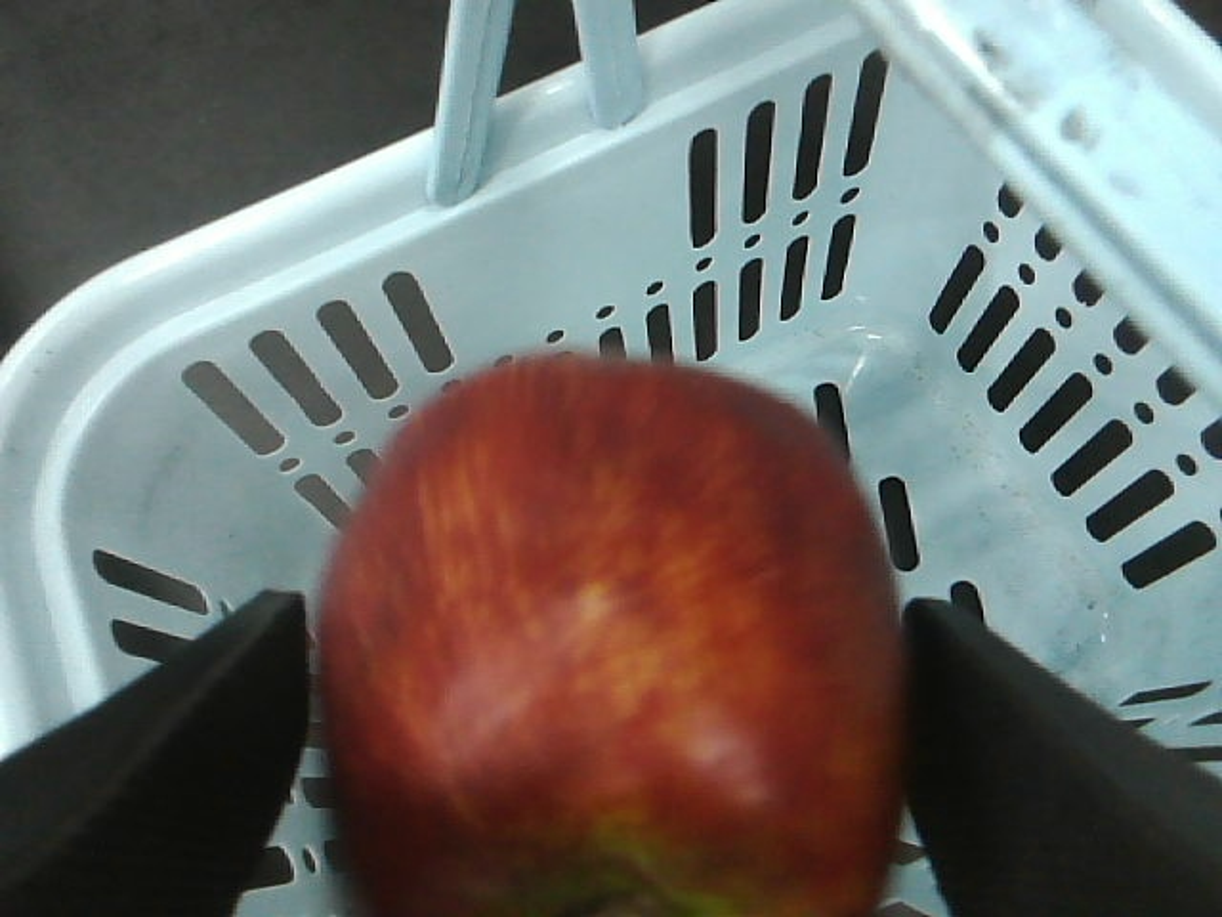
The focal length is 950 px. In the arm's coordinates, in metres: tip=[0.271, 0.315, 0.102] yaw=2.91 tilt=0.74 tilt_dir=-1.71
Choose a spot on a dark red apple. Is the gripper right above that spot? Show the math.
Dark red apple: pixel (611, 648)
Spot straight below the gripper: (616, 664)
Gap right in the image ≈ 0.001 m
Gap up in the image ≈ -0.002 m
Image right, in the arm's axes = (cos(yaw), sin(yaw)) = (cos(2.91), sin(2.91)) = (-0.973, 0.230)
Image up, in the arm's axes = (-sin(yaw), cos(yaw)) = (-0.230, -0.973)
Move = gap right * image right + gap up * image up = 0.001 * (-0.973, 0.230) + (-0.002) * (-0.230, -0.973) = (-0.001, 0.002) m
New position = tip + move = (0.271, 0.315) + (-0.001, 0.002) = (0.270, 0.317) m
Distance to move = sqrt((-0.001)^2 + 0.002^2) = 0.002 m
Lined up (within 0.02 m)? 0.002 < 0.02, so yes
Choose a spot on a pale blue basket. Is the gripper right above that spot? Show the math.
Pale blue basket: pixel (191, 325)
Spot straight below the gripper: (616, 664)
Gap right in the image ≈ -0.091 m
Gap up in the image ≈ 0.074 m
Image right, in the arm's axes = (cos(yaw), sin(yaw)) = (cos(2.91), sin(2.91)) = (-0.973, 0.230)
Image up, in the arm's axes = (-sin(yaw), cos(yaw)) = (-0.230, -0.973)
Move = gap right * image right + gap up * image up = -0.091 * (-0.973, 0.230) + 0.074 * (-0.230, -0.973) = (0.072, -0.093) m
New position = tip + move = (0.271, 0.315) + (0.072, -0.093) = (0.343, 0.222) m
Distance to move = sqrt(0.072^2 + (-0.093)^2) = 0.118 m
Lined up (within 0.02 m)? 0.118 >= 0.02, so no
